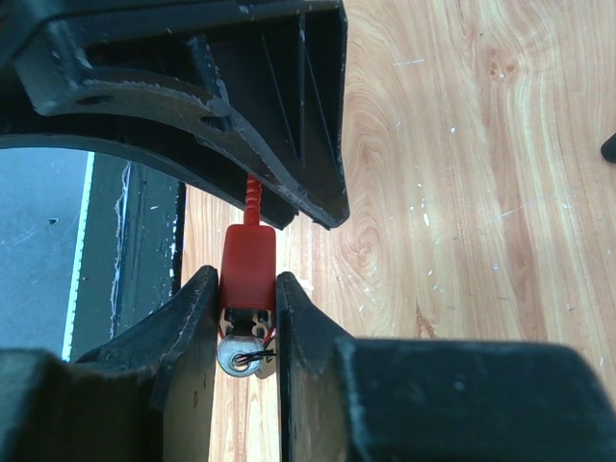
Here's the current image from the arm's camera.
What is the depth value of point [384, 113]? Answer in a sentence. Point [384, 113] appears at a camera distance of 0.338 m.
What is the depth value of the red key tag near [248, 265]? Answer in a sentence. The red key tag near [248, 265] appears at a camera distance of 0.129 m.
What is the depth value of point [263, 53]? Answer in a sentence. Point [263, 53] appears at a camera distance of 0.125 m.
